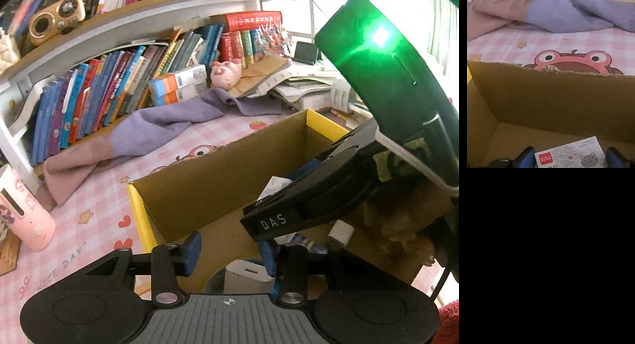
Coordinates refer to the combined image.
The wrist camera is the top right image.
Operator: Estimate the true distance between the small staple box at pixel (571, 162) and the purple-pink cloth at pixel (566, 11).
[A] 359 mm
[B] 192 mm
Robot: A
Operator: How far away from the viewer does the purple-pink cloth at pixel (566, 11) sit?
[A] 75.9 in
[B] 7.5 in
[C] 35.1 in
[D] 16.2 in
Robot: D
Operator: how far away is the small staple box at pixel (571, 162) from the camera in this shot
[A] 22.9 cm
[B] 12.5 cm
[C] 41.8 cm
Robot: B
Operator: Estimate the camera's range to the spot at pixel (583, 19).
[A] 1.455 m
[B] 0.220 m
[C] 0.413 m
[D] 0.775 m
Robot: C
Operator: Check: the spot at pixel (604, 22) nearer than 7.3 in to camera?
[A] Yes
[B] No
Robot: B
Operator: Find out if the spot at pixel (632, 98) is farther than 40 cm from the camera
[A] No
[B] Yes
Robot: A
